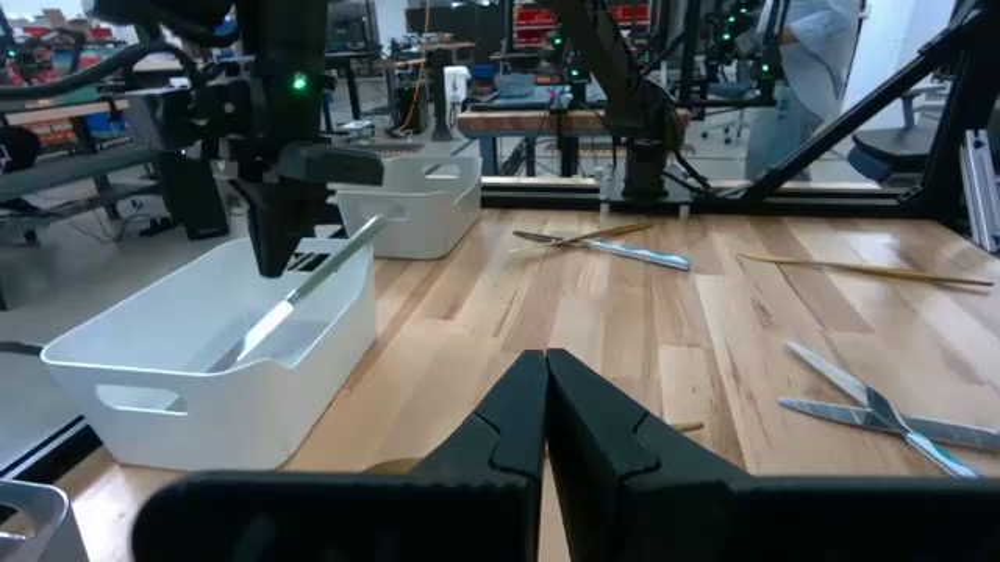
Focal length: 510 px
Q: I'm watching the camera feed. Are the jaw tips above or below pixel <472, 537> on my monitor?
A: above
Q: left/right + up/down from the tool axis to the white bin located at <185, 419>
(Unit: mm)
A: left 184; down 107
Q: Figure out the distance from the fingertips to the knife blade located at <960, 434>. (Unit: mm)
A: 342
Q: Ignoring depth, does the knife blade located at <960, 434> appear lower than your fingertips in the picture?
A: yes
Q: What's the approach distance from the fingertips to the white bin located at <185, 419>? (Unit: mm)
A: 135
